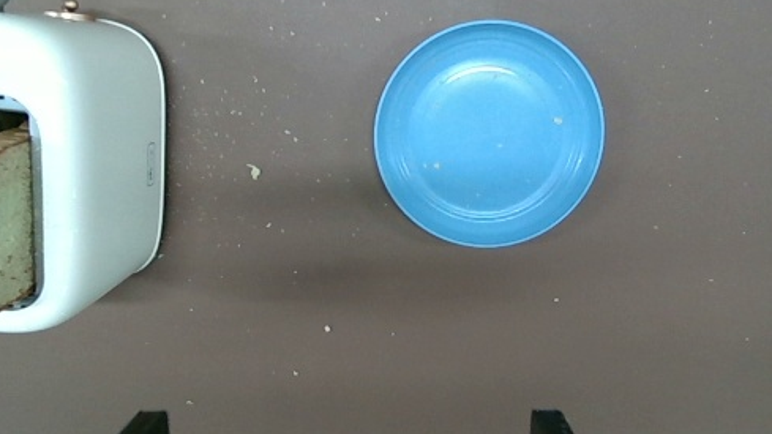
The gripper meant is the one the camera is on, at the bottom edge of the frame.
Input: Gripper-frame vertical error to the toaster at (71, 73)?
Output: up by 0.119m
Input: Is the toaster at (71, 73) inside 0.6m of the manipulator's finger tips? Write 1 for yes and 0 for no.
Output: 1
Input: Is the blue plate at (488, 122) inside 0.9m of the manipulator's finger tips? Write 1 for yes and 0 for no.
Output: 1
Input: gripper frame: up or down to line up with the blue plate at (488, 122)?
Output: up
